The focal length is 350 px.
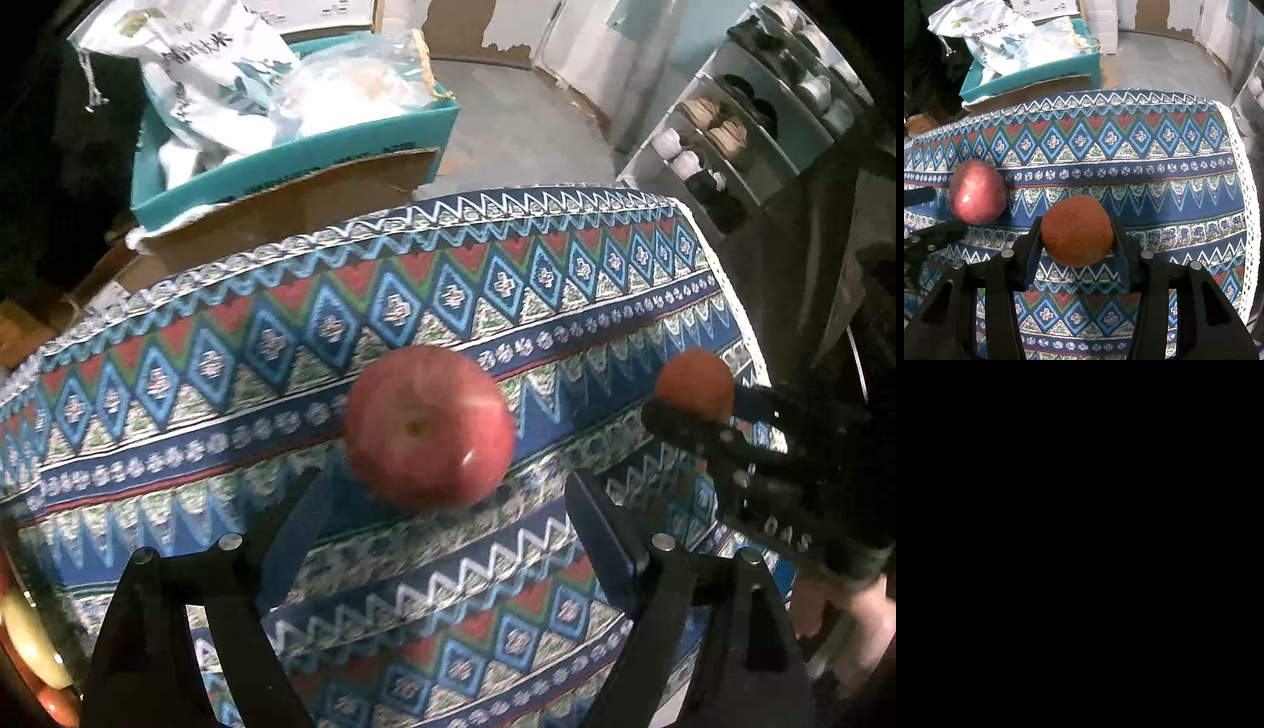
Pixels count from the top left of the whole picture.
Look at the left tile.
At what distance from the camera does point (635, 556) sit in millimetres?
65

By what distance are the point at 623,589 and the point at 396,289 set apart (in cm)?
17.0

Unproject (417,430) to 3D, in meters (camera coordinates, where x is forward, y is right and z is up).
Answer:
(0.124, -0.010, -0.019)

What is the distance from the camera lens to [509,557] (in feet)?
0.567

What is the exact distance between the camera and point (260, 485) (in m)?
0.151

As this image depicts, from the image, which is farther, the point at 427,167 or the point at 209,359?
the point at 427,167

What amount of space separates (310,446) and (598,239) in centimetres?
25.0

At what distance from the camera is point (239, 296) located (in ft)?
0.509

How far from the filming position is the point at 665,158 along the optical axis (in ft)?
2.319

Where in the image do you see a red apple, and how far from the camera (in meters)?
(428, 425), 0.124 meters

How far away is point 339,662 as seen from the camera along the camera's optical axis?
0.428 feet

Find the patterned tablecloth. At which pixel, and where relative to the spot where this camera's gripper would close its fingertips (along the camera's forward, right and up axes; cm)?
[504,291], offset (8.1, 3.7, 8.9)

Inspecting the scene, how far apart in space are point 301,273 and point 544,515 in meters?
0.192

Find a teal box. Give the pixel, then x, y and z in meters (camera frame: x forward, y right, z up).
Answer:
[291, 150], at (0.238, -0.139, 0.205)

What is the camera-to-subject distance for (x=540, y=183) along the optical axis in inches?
31.82

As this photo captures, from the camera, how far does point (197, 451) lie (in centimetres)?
14.3

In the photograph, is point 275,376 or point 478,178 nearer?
point 275,376

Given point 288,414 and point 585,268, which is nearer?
point 288,414

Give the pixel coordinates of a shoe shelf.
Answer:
(722,129)

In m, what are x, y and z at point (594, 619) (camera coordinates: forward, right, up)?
(0.164, 0.095, -0.154)

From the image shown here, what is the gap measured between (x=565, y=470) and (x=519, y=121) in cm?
117.3
